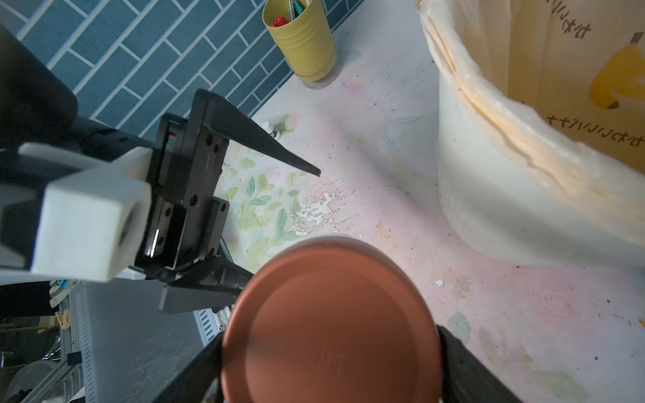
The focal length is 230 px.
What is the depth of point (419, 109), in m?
0.452
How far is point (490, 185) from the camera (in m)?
0.156
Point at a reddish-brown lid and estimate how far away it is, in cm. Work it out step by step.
Location: (330, 334)
Edge pixels: (230, 319), (432, 319)
Span in pixels = 432 - 230 = 202 px
True span: about 6.9 cm
Distance = focal length * true span / span in pixels = 230 * 6.9 / 202 = 7.9 cm
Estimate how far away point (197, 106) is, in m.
0.130
